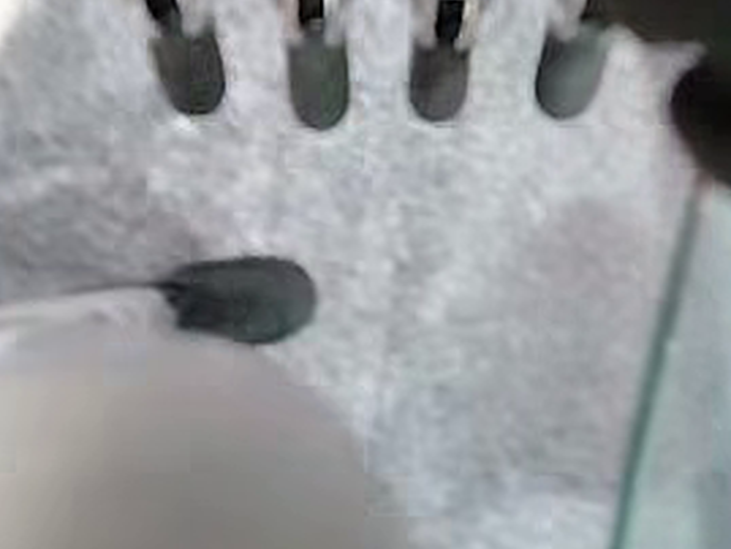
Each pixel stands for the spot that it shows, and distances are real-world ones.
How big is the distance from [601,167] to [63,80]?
0.42 m

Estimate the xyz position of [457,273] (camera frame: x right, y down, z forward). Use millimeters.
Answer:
(76, -1, 674)

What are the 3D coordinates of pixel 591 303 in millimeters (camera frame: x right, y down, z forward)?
(188, 24, 697)

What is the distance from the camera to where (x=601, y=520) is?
0.70m

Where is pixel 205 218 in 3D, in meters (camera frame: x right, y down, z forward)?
(-0.117, -0.041, 0.639)

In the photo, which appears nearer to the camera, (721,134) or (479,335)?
(721,134)

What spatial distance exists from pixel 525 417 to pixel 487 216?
166mm

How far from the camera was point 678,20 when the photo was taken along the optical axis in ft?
0.18

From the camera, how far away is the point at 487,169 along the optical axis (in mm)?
678

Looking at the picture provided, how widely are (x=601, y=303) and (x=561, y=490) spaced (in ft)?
0.52

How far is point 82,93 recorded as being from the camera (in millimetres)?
626

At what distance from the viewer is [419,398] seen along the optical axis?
668 mm

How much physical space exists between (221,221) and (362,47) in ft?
0.56

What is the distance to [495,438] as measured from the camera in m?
0.68

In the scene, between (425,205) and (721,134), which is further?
(425,205)

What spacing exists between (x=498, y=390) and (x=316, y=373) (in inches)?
5.86

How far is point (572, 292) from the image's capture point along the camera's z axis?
2.277 ft

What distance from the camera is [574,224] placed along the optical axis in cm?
69.3

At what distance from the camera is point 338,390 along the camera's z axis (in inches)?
25.83

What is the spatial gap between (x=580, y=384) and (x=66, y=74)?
46.1cm
